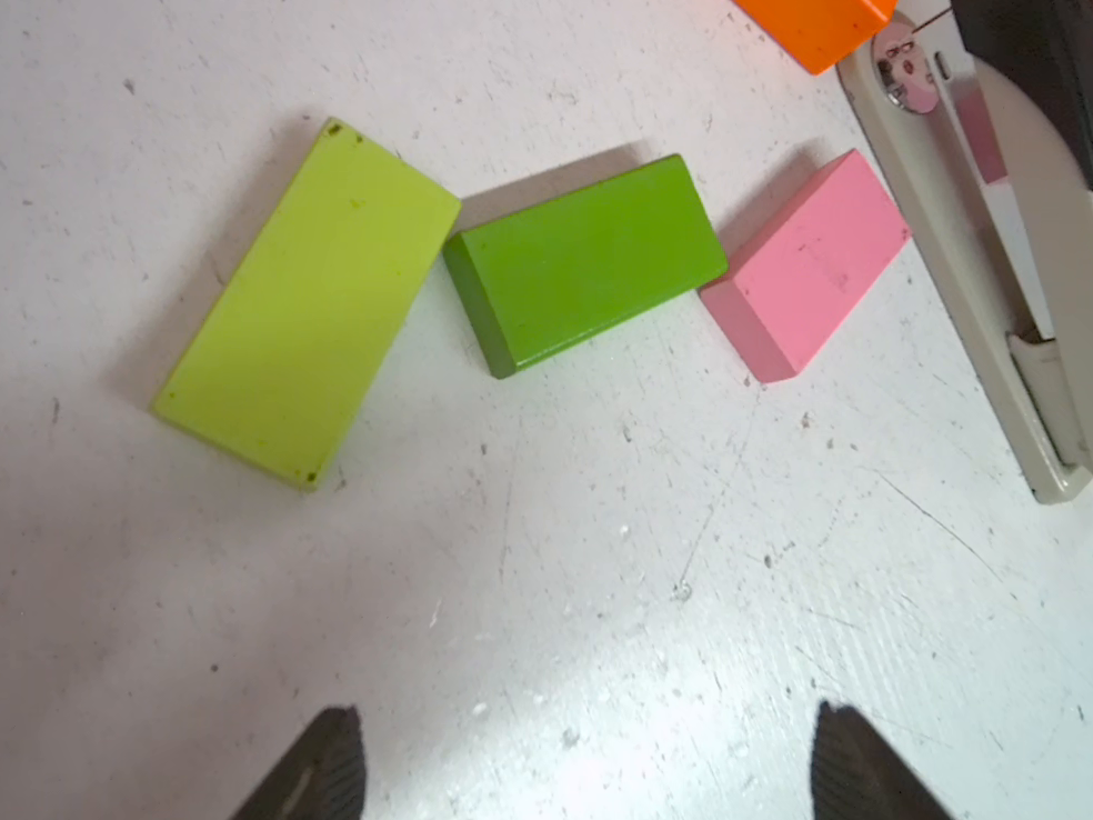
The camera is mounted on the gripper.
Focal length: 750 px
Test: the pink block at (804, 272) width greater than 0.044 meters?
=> No.
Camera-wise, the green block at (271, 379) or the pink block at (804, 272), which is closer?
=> green block
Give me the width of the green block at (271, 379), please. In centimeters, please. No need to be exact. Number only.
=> 3
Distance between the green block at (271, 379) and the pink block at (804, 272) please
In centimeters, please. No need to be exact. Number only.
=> 12
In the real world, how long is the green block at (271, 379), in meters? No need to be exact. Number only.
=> 0.06
